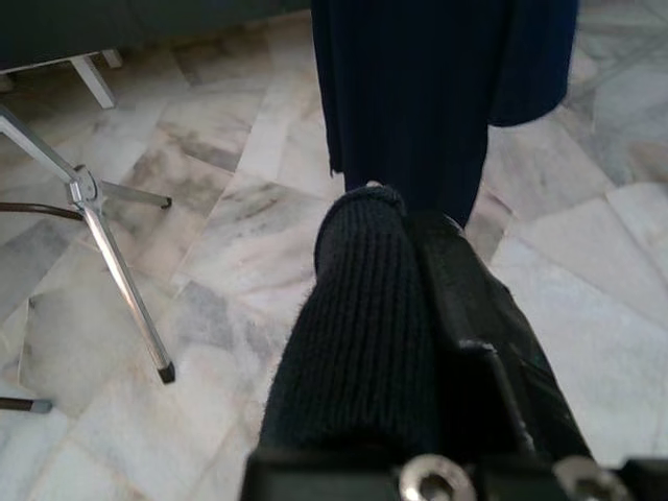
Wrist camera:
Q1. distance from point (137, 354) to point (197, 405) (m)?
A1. It comes to 0.18 metres.

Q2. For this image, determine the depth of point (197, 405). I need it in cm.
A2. 77 centimetres from the camera.

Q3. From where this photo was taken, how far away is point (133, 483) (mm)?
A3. Maybe 713 millimetres.

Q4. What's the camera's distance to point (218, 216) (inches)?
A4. 41 inches.

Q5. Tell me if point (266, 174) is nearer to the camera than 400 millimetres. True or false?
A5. false

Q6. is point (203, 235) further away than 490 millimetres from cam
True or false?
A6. true

